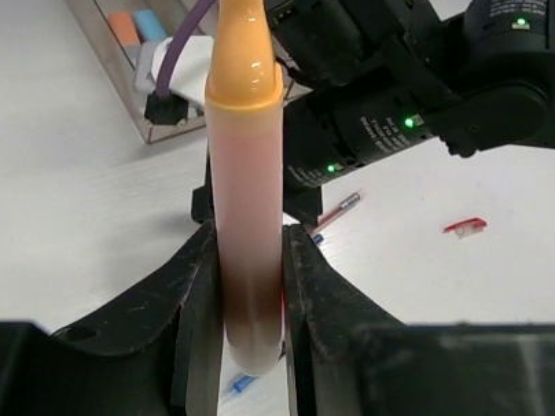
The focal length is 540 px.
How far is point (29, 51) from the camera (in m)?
0.502
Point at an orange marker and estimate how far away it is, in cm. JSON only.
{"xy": [242, 88], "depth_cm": 9.2}
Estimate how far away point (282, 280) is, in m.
0.099
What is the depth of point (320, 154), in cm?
31.8
